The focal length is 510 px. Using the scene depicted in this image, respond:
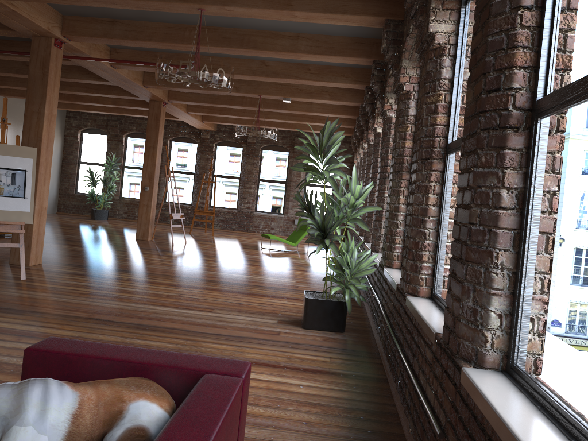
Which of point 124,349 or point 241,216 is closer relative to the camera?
point 124,349

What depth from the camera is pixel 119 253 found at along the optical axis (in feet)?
29.0

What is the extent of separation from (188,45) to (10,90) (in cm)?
863

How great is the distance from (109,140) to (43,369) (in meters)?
15.3

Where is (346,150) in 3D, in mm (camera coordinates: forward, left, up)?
(15664, -1618, 1425)

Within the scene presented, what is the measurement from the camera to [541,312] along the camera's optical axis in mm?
1715

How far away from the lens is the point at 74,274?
6589 mm

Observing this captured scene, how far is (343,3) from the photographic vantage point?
5.05 m

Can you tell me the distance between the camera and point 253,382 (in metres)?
3.44

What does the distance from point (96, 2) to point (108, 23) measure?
143cm

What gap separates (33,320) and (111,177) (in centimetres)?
1253

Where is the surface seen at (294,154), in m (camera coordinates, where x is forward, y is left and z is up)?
(15.79, -0.01, 1.33)

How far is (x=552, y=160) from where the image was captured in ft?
5.74

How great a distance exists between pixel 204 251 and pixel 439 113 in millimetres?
7577

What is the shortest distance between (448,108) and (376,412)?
2.01m

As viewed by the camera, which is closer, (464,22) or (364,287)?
(464,22)

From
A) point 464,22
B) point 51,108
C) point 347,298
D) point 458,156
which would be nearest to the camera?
point 458,156

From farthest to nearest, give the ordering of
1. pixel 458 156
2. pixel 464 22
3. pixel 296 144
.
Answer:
1. pixel 296 144
2. pixel 464 22
3. pixel 458 156

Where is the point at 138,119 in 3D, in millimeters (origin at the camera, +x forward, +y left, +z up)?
(16159, 4952, 2454)

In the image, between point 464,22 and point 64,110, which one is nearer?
point 464,22

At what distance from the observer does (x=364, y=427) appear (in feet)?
9.58

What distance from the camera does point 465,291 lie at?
2.07 meters

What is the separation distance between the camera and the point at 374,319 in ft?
17.7
